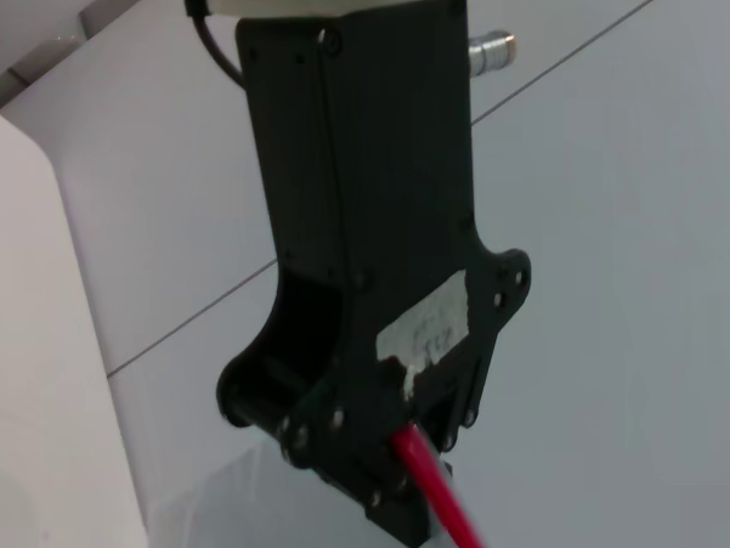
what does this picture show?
a black robot gripper with a torn pale label and a red stick-like object by its jaws, in front of plain grey-white surfaces.
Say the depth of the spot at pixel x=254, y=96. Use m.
0.132 m.
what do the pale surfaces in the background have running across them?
they have a thin dark straight line running diagonally across them.
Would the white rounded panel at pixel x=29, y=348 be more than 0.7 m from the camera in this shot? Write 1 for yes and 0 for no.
0
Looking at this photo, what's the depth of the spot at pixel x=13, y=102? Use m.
0.869 m.
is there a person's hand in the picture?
no, there's no hand in view.
